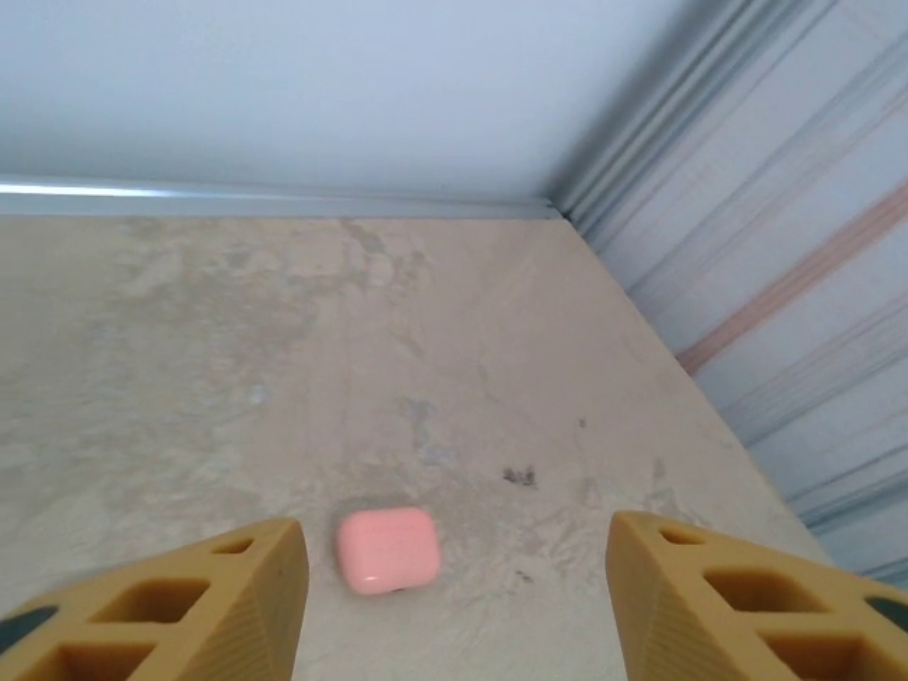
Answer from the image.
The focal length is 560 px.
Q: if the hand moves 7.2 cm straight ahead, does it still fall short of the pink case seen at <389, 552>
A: Yes
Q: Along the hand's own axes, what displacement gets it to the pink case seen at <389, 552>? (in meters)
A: Left by 0.037 m, down by 0.168 m, forward by 0.154 m
